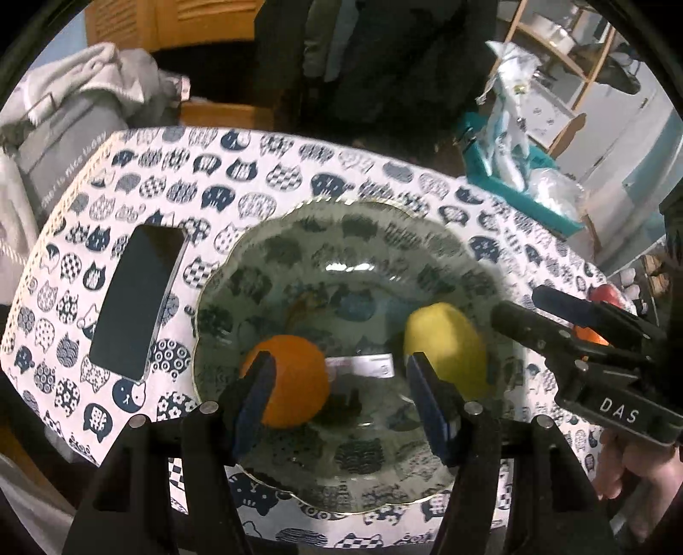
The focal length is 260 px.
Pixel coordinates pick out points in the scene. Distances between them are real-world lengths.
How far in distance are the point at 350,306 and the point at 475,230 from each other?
0.174 metres

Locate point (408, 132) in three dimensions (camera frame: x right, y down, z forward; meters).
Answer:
(0.173, -0.390, 0.556)

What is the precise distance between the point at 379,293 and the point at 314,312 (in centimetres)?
6.3

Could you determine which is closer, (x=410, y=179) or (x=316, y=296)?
(x=316, y=296)

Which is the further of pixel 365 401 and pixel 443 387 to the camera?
pixel 365 401

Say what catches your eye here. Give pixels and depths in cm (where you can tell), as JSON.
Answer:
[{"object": "orange", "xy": [295, 380], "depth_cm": 14.5}, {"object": "dark phone", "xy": [137, 299], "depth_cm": 19.0}, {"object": "glass bowl", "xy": [342, 222]}]

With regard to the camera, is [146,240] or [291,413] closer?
[291,413]

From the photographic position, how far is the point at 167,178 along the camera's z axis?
249mm

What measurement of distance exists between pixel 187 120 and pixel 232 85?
0.174 meters

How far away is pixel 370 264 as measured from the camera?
0.830ft

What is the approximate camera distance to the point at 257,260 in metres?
0.236

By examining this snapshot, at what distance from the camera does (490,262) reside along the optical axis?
252mm

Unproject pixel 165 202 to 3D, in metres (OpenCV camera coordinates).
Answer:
(-0.200, -0.098, 0.240)

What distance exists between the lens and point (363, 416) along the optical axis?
0.193 metres

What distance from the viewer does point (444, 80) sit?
37.5 centimetres

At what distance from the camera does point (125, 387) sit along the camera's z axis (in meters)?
0.158

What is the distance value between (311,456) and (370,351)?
10.0 cm

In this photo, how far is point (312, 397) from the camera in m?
0.150
